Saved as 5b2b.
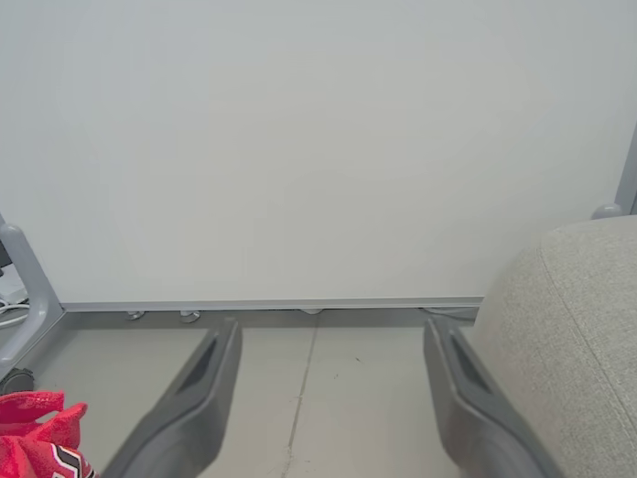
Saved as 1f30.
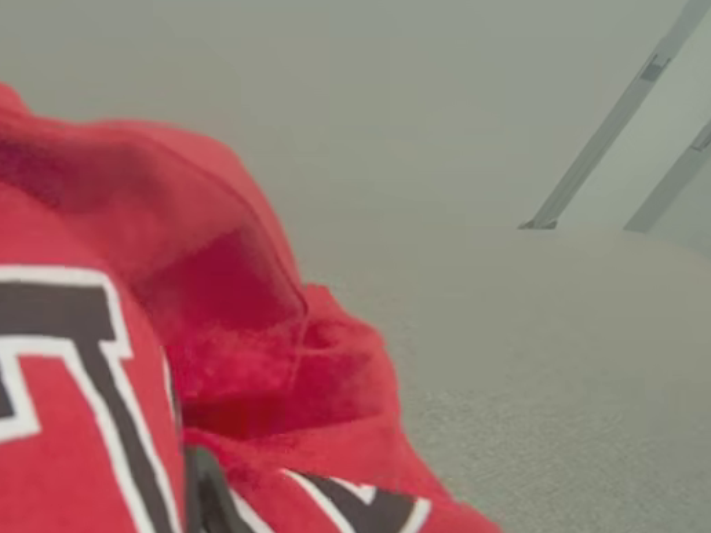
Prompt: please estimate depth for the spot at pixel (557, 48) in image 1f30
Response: 94.0 centimeters

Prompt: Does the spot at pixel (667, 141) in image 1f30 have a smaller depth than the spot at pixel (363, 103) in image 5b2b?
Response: nope

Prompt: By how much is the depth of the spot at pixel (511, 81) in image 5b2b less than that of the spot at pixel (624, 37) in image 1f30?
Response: 38.5 centimeters

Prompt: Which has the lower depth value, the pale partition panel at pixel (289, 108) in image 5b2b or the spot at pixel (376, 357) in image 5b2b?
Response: the pale partition panel at pixel (289, 108) in image 5b2b

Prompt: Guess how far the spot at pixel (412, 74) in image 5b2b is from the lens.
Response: 56.1 centimeters

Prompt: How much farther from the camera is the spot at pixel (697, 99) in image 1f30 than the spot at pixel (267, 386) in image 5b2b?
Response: 29.9 centimeters

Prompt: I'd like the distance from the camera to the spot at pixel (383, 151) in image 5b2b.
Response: 61.4 centimeters

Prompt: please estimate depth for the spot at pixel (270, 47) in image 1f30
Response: 69.4 centimeters

